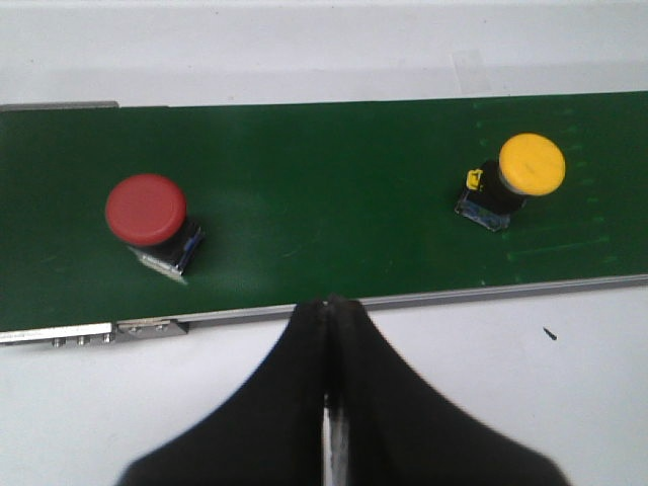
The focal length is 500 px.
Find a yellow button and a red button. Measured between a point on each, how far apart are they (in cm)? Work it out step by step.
Yellow button: pixel (532, 162), depth ≈ 29.1 cm
Red button: pixel (147, 203), depth ≈ 26.0 cm
Offset in the image plane ≈ 21.5 cm
Depth offset = 29.1 - 26.0 = 3.1 cm
Total distance = sqrt(offset in the image plane^2 + depth offset^2) = sqrt(21.5^2 + 3.1^2) = 21.7 cm
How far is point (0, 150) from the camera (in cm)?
32.7
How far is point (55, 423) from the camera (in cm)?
34.2
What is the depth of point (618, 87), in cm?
49.4
